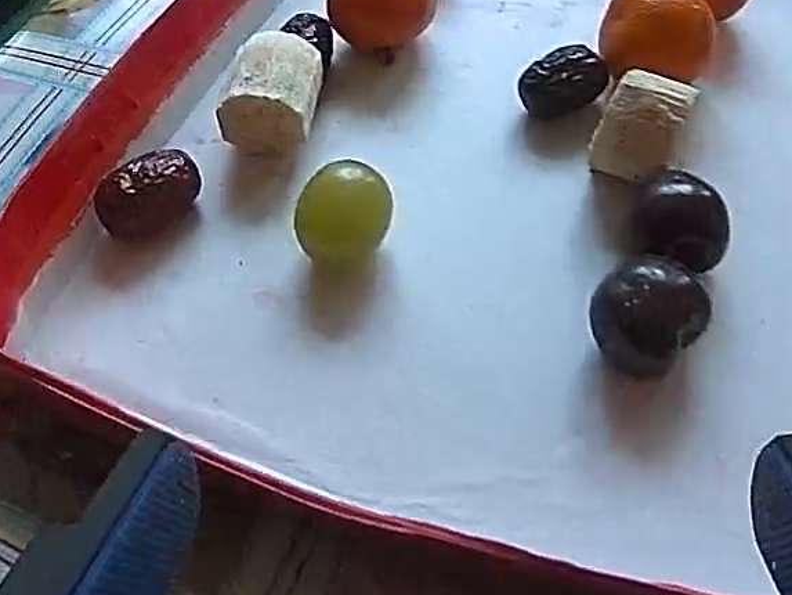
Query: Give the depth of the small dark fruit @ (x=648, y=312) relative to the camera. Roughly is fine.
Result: 181mm
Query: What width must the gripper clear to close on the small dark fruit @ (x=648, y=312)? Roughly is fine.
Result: 27mm
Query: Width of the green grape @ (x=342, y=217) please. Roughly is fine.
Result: 24mm
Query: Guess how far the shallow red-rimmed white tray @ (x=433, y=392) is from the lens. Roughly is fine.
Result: 189mm
